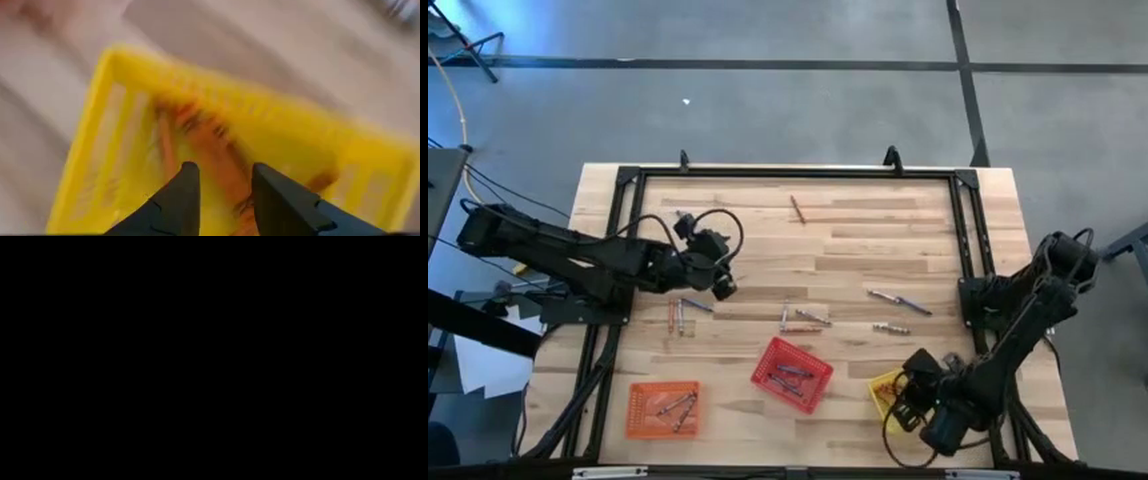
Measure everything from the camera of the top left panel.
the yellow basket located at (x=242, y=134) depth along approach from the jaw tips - 8 cm
